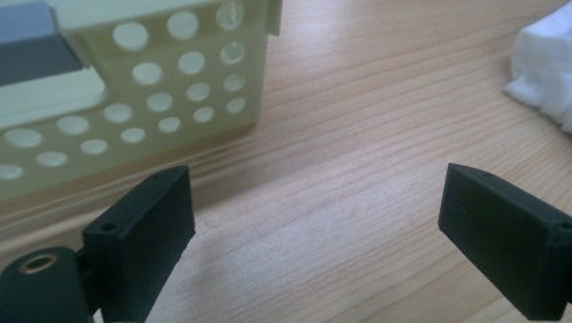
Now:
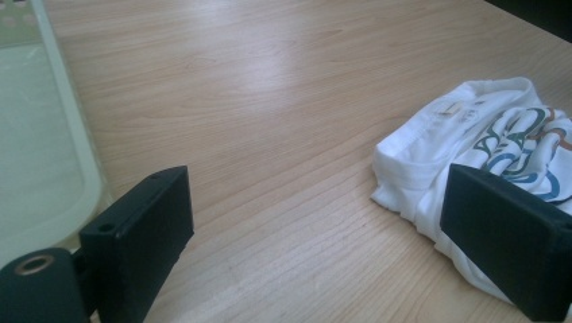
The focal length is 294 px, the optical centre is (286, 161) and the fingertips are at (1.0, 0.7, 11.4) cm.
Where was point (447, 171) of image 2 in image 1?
out of view
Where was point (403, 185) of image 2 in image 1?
[560, 68]
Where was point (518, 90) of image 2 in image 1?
out of view
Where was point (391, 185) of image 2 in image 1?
[535, 74]
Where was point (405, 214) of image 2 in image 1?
[551, 107]
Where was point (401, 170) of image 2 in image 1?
[562, 49]
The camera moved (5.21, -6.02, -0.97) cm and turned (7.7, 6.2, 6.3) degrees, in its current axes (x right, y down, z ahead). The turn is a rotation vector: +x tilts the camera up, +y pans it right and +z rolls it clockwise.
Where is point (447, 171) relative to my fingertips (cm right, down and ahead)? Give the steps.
Match in image 1: out of view, so can't triangulate
Depth by eye ≈ 19.1 cm
Right of the camera = (x - centre x) · depth / focal length = (447 - 286) · 19.1 / 294 = 10.5 cm
Down from the camera = (y - centre y) · depth / focal length = (171 - 161) · 19.1 / 294 = 0.6 cm
From the fingertips = (right, down, depth) - fingertips = (10.5, 0.6, 19.1) - (1.0, 0.7, 11.4) = (9.5, -0.1, 7.7) cm
Between the fingers? no
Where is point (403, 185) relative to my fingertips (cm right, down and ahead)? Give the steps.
Match in image 1: (560, 68)
Lens distortion: small
With the camera's turn undone = (560, 68) rotated by (-7.7, -6.2, -6.3) degrees = (490, 92)
Shift in y = 92 - 185 = -93 px
Pixels from centre = 92 - 161 = -69 px
Depth = (focal length · move down - pixels from centre · move ahead) / shift = (294 · (-6.02) - (-69) · (-0.97)) / (-93) = (-1769.88 - 66.93) / (-93) = -1836.81 / (-93) = 19.8 cm
Right of the camera = (x - centre x) · depth / focal length = (403 - 286) · 19.8 / 294 = 7.9 cm
Down from the camera = (y - centre y) · depth / focal length = (185 - 161) · 19.8 / 294 = 1.6 cm
From the fingertips = (right, down, depth) - fingertips = (7.9, 1.6, 19.8) - (1.0, 0.7, 11.4) = (6.9, 0.9, 8.4) cm
Between the fingers? no
